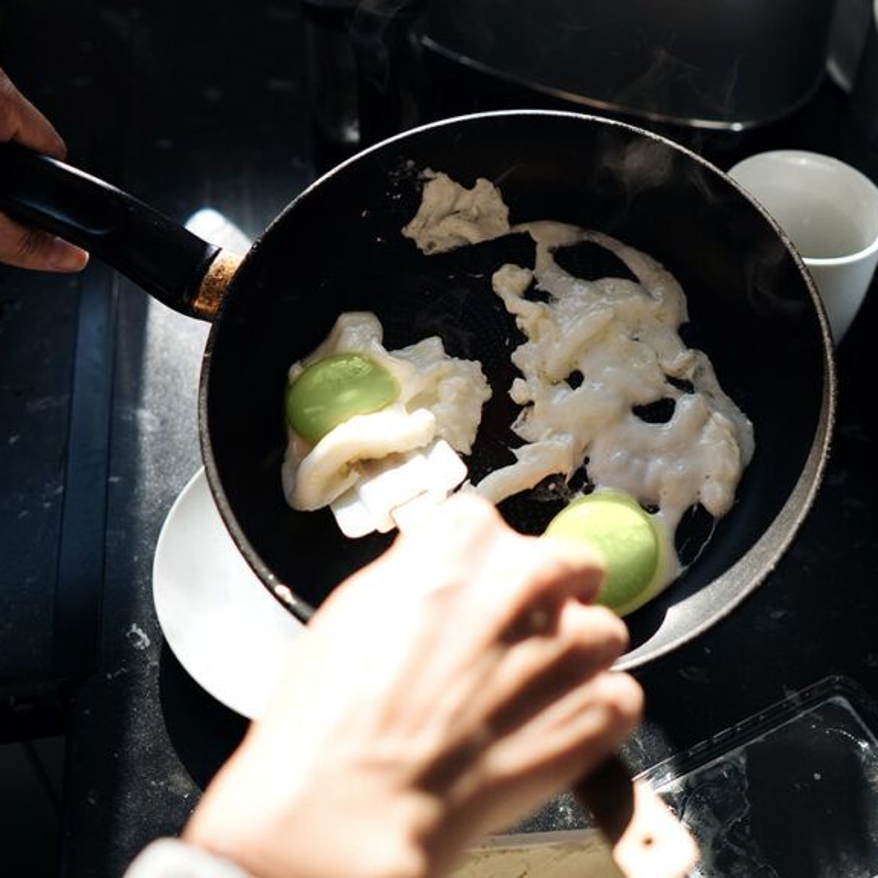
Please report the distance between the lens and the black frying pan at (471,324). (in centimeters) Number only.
80.7
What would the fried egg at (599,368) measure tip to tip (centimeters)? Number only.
19.7
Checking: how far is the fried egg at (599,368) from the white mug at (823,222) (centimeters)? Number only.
15.3
